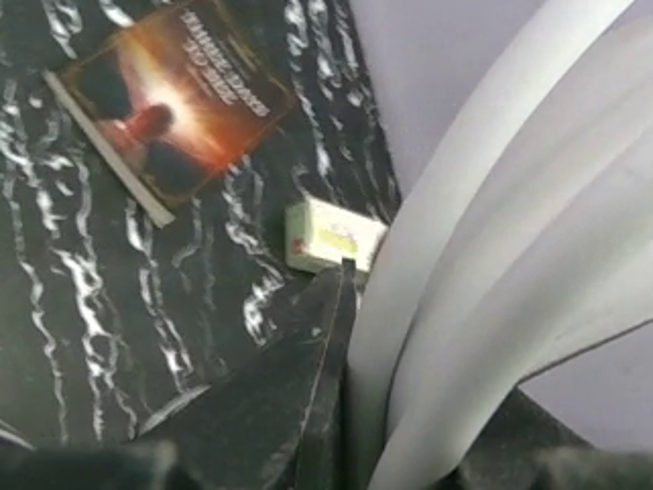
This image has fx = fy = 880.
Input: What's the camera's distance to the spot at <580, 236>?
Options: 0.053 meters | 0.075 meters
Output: 0.075 meters
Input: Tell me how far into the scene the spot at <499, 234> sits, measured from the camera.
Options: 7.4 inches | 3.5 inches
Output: 3.5 inches
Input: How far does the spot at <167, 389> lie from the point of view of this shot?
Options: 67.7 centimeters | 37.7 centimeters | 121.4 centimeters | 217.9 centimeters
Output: 67.7 centimeters
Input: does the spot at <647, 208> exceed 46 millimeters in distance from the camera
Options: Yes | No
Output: Yes
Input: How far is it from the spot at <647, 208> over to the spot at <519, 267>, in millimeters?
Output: 12 millimeters
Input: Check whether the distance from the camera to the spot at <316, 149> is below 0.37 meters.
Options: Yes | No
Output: No
